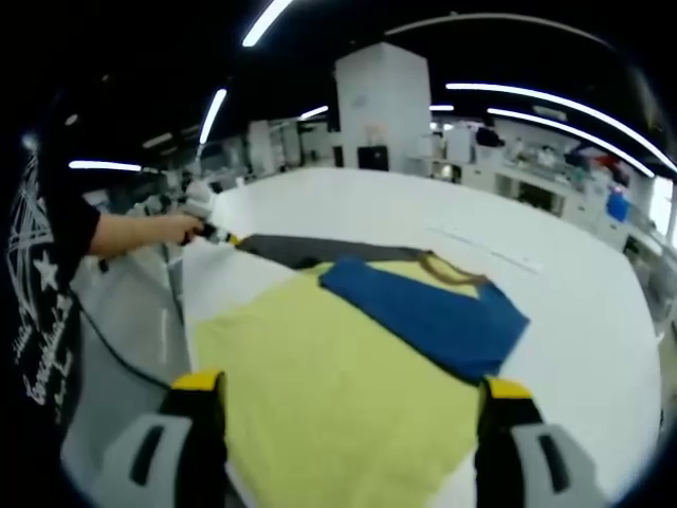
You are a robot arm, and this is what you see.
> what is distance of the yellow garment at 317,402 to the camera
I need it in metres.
roughly 0.200 m
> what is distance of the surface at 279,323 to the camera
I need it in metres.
roughly 0.302 m
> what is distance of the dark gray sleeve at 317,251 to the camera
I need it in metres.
roughly 0.467 m
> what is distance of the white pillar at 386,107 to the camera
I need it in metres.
roughly 2.249 m
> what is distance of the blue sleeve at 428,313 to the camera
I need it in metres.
roughly 0.287 m
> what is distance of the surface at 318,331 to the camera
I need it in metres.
roughly 0.284 m
